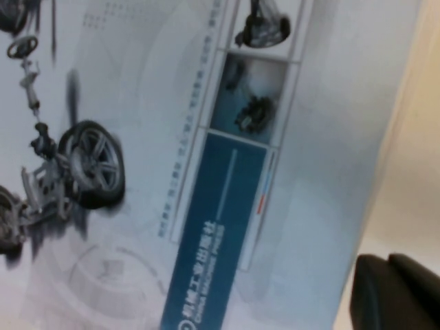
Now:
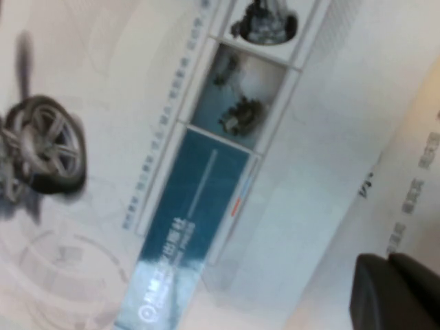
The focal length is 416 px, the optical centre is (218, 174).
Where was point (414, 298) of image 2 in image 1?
on the gripper
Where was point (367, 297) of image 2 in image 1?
on the gripper
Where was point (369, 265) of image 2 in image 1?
on the gripper
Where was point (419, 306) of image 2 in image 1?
on the gripper
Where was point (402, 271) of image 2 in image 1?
on the gripper
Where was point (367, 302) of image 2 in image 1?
on the gripper
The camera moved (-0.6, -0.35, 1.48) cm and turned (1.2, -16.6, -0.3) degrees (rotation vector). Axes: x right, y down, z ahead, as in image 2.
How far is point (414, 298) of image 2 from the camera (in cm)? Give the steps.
Match in image 1: it moves with the camera, so can't triangulate
Estimated depth ≈ 9.0 cm
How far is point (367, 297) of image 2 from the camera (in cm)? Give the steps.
Match in image 1: it moves with the camera, so can't triangulate
Estimated depth ≈ 10.2 cm
